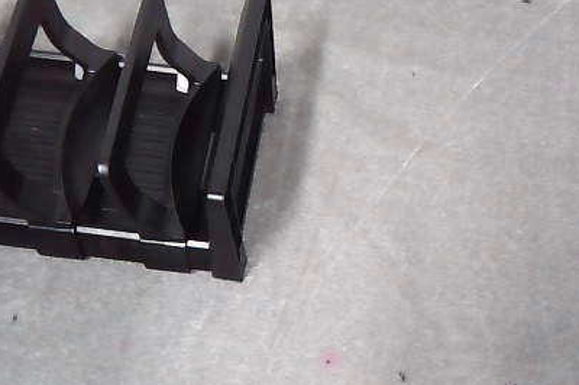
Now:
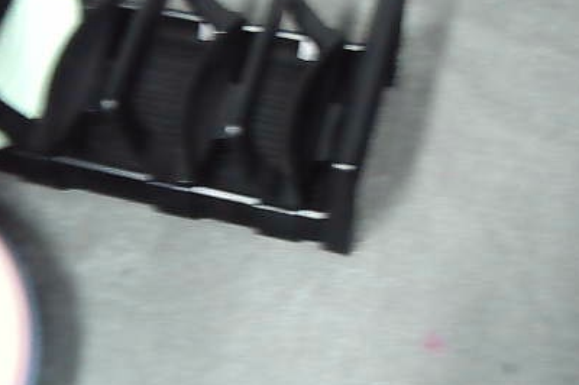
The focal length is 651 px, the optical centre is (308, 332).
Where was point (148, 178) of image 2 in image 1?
[29, 222]
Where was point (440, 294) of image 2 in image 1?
[333, 311]
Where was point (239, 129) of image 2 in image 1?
[110, 165]
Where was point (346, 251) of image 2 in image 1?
[238, 277]
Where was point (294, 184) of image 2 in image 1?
[179, 215]
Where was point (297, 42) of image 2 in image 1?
[174, 76]
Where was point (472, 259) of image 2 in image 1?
[361, 274]
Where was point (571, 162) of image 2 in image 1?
[446, 173]
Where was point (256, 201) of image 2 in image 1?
[142, 236]
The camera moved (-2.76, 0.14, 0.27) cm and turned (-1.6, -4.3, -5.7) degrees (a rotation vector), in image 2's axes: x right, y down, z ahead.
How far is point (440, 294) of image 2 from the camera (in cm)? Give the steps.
Match in image 1: (333, 311)
Lens distortion: small
Without the rotation = (333, 311) rotated by (1.6, 4.3, 5.7) degrees = (385, 298)
Disparity in x = 385 − 440 = -55 px
Pixels from centre = 385 − 308 = 77 px
Depth = (focal length × move right − pixels from centre × move ahead) ÷ disparity = (651 × (-2.76) − 77 × 0.27) ÷ (-55) = (-1796.76 − 20.79) ÷ (-55) = -1817.55 ÷ (-55) = 33.0 cm
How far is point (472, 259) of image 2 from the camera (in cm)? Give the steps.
Match in image 1: (361, 274)
Lens distortion: small
Without the rotation = (361, 274) rotated by (1.6, 4.3, 5.7) degrees = (417, 263)
Disparity in x = 417 − 472 = -55 px
Pixels from centre = 417 − 308 = 109 px
Depth = (focal length × move right − pixels from centre × move ahead) ÷ disparity = (651 × (-2.76) − 109 × 0.27) ÷ (-55) = (-1796.76 − 29.43) ÷ (-55) = -1826.19 ÷ (-55) = 33.2 cm
